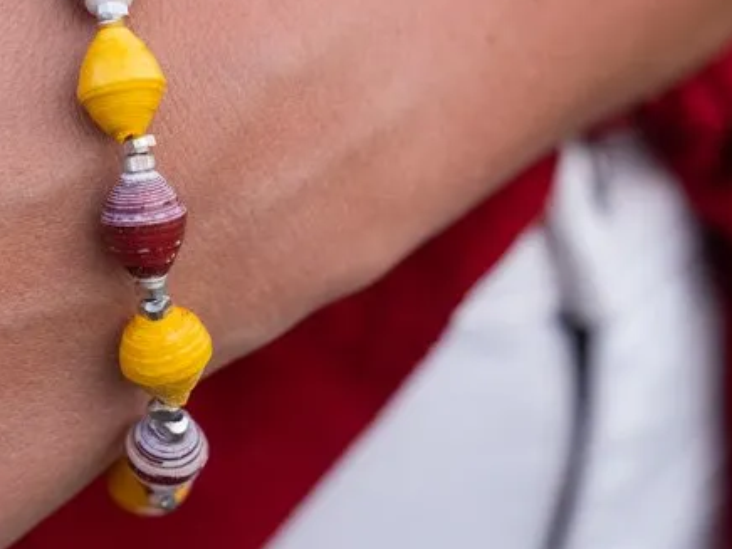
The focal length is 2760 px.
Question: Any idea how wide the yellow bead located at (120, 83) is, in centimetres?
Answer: 0.9 cm.

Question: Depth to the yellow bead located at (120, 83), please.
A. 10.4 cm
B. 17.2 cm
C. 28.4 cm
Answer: C. 28.4 cm

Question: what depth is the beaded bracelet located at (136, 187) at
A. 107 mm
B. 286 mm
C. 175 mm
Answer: B. 286 mm

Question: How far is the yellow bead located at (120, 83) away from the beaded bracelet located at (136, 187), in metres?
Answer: 0.011 m.

